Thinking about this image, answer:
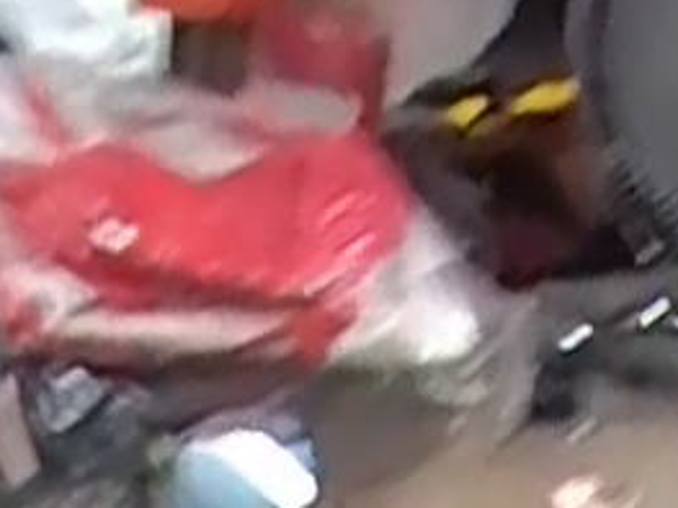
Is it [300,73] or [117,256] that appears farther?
[300,73]

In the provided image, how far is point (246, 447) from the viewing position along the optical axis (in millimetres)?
1122

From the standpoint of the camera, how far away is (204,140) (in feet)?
4.79

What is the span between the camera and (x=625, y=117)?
6.068ft

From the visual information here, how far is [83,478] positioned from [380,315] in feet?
0.75

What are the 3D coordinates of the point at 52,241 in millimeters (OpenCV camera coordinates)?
(-179, -8, 1232)

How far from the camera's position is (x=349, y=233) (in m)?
1.32

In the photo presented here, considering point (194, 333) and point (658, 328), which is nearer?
point (194, 333)

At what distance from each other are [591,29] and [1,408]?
821 mm

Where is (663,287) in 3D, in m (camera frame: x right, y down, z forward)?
(0.341, 0.035, 2.002)

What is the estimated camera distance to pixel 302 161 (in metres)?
1.34

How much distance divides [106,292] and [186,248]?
0.06 metres

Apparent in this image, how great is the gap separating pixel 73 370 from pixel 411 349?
0.25 m

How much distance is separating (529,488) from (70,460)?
1.074 feet

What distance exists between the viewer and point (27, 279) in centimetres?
118.2

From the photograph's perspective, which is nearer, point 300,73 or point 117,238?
point 117,238

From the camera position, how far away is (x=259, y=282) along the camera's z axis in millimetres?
1257

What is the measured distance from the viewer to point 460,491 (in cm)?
132.7

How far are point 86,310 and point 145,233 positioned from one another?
0.07m

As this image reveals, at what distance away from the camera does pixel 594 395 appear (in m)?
1.59

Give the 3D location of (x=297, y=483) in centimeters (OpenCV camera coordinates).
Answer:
(-2.5, 14.1, 118.4)
